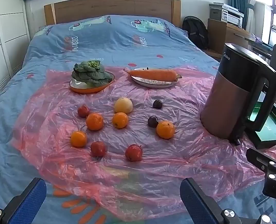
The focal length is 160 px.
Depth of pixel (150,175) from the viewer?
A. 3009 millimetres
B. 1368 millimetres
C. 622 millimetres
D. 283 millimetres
D.
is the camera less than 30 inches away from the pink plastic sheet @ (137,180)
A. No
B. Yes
B.
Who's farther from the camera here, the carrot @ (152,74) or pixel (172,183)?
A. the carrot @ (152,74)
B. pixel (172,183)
A.
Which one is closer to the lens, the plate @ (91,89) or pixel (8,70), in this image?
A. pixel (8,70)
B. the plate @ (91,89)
B.
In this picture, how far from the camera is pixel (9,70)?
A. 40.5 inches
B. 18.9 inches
A.
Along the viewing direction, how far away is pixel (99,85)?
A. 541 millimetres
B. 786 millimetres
A.
